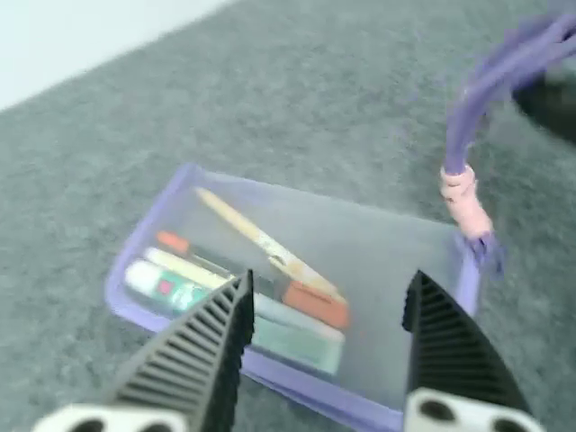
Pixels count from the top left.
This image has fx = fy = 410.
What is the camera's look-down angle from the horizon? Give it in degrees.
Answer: 54
